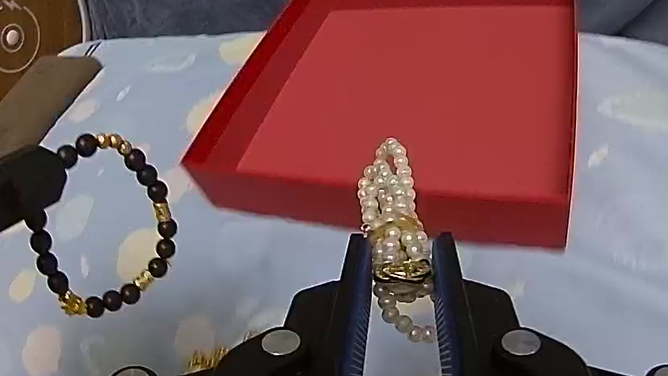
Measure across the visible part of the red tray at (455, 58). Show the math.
Actual size ≈ 24.9 cm
Opposite edges: (235, 78), (575, 104)
Size in pixels = sqrt((575 - 235)^2 + (104 - 78)^2) = 341 px
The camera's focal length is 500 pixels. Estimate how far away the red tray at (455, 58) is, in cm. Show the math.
Depth = focal length * actual size / size in pixels = 500 * 24.9 / 341 = 36.5 cm
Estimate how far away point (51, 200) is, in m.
0.12
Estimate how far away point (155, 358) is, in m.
0.25
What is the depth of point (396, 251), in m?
0.12
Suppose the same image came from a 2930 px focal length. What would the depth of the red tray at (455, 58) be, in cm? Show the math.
Depth = focal length * actual size / size in pixels = 2930 * 24.9 / 341 = 214.0 cm
